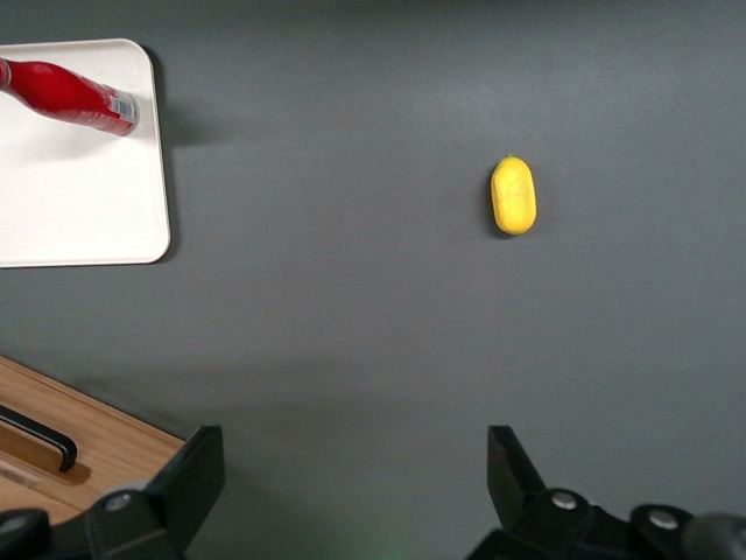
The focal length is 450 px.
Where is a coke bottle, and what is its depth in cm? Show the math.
Position in the image: (63, 96)
Edge pixels: (57, 119), (75, 74)
Apparent size = √((75 - 57)² + (119 - 74)²) = 48 px
Real size ≈ 4.8 cm
Depth = focal length · real size / apparent size = 450 · 4.8 / 48 = 45.0 cm
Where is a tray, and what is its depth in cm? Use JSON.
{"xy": [82, 187], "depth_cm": 55.3}
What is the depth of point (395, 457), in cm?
59.4
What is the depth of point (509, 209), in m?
0.504
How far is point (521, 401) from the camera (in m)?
0.578
